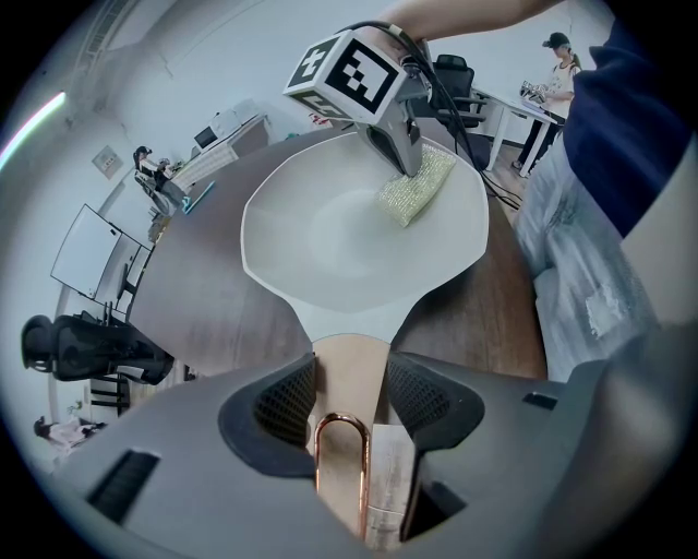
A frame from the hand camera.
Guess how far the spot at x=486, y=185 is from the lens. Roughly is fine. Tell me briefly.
The depth of the spot at x=486, y=185 is 266 millimeters.
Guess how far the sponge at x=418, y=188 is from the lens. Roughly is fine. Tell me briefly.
The depth of the sponge at x=418, y=188 is 219 millimeters.
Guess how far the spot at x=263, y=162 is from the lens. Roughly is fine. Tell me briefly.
The depth of the spot at x=263, y=162 is 500 millimeters.
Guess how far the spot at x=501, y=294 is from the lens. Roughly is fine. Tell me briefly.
The depth of the spot at x=501, y=294 is 183 millimeters.
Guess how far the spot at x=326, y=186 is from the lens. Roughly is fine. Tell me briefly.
The depth of the spot at x=326, y=186 is 291 millimeters.
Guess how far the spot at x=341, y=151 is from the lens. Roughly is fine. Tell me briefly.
The depth of the spot at x=341, y=151 is 264 millimeters.
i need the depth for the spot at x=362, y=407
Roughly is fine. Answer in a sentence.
The photo places the spot at x=362, y=407 at a depth of 86 millimeters.
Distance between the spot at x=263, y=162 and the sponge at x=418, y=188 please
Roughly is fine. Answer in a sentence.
The straight-line distance between the spot at x=263, y=162 and the sponge at x=418, y=188 is 587 millimeters.
